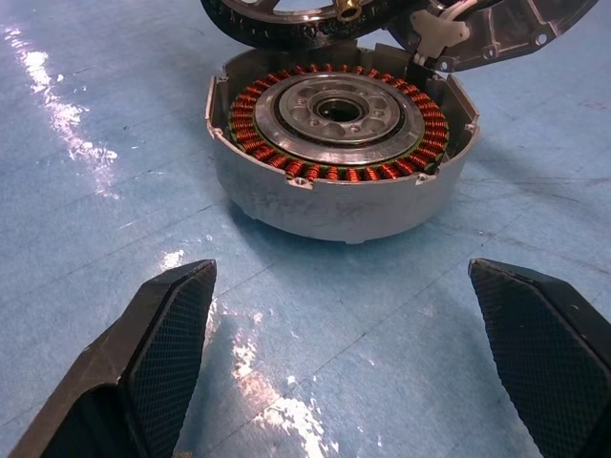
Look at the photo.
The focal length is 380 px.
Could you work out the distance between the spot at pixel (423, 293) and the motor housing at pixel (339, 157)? 5 centimeters
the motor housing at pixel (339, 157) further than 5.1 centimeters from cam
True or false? true
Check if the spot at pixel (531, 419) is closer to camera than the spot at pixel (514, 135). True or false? true
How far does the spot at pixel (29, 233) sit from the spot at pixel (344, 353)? 12 centimeters
